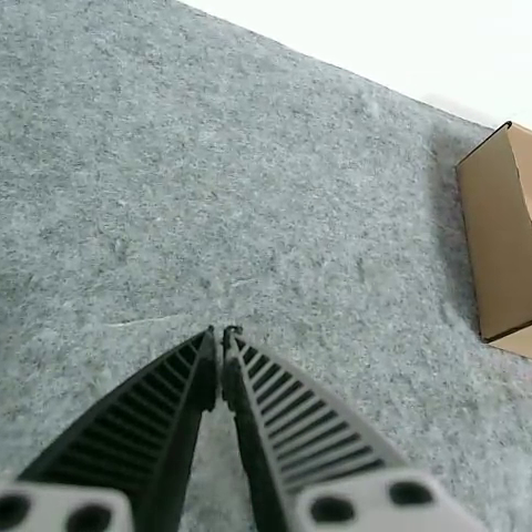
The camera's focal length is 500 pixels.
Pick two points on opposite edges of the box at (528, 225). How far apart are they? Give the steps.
Physical size ≈ 15.5 cm
Opposite edges: (528, 130), (528, 356)
Apparent size = 356 - 130 = 226 px
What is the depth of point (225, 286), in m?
0.253
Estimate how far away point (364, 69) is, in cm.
38.6
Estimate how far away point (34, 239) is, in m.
0.226
